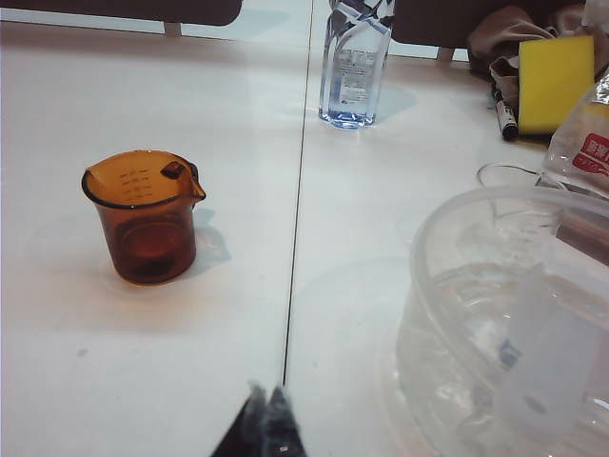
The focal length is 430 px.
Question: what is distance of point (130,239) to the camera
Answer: About 0.237 meters

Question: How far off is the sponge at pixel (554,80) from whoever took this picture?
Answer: About 0.441 meters

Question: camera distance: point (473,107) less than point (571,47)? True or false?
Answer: False

